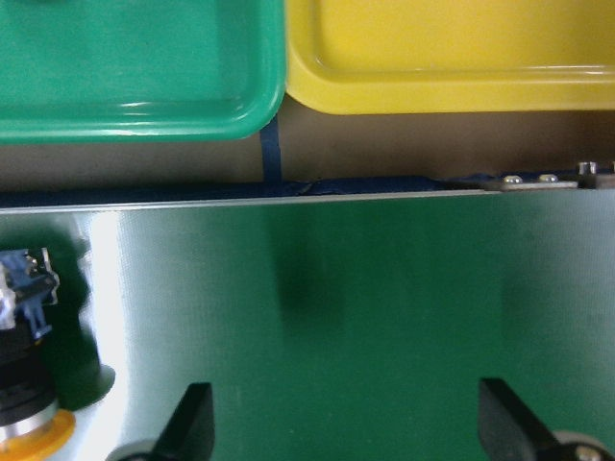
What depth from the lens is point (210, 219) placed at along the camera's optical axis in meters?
0.177

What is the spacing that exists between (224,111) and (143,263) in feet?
0.268

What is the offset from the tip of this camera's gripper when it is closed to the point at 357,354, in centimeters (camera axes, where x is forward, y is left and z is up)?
(2.7, -0.9, 0.5)

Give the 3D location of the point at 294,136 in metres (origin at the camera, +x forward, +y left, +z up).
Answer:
(0.238, 0.008, 0.050)

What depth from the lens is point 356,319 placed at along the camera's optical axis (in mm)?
185

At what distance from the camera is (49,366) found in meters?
0.187

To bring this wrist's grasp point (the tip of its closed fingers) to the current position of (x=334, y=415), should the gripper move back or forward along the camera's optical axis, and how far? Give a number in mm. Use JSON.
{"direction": "forward", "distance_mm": 31}

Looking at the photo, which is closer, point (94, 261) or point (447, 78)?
point (94, 261)

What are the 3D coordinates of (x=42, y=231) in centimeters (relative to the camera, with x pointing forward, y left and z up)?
(17.8, 10.6, -0.1)

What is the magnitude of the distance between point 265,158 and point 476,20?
12.9 centimetres

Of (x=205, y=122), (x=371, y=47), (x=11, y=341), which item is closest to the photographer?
(x=11, y=341)

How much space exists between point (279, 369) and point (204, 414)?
56 mm

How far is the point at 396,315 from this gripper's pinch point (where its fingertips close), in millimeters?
41

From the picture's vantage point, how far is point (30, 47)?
0.737ft

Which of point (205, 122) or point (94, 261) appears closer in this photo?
point (94, 261)

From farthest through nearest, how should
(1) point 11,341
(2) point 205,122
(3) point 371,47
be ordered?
(3) point 371,47
(2) point 205,122
(1) point 11,341

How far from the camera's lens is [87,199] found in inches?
9.40

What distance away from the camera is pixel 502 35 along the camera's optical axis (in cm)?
23.0

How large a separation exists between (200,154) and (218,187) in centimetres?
2.0

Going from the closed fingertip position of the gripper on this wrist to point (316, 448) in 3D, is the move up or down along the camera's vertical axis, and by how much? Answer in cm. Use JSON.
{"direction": "down", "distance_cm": 3.7}

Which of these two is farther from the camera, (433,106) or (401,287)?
(433,106)

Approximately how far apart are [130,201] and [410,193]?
14.9cm

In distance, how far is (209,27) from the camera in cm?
22.4

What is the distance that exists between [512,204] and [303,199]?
0.083m

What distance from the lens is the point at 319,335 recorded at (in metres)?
0.186

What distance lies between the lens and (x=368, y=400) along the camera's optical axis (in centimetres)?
19.0

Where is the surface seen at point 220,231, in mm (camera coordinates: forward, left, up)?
(178, 35, -1)
